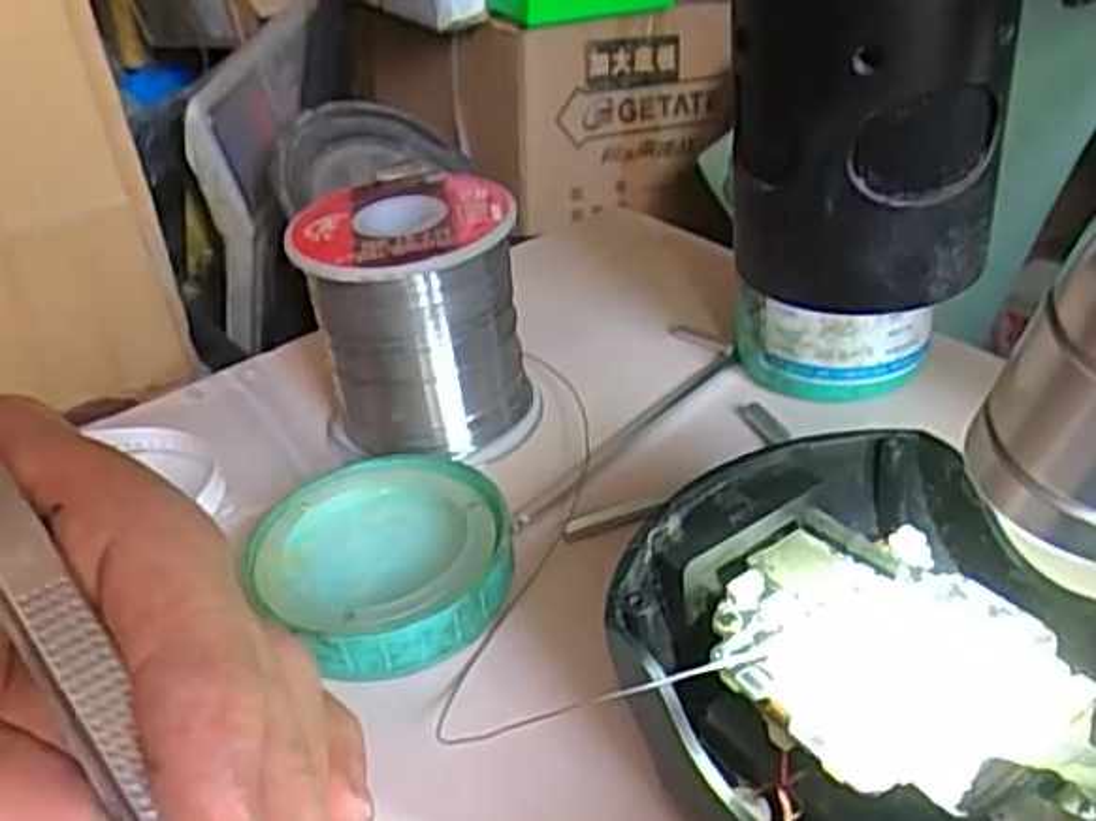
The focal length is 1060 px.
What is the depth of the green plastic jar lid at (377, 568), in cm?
26.7
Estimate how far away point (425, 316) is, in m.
0.286
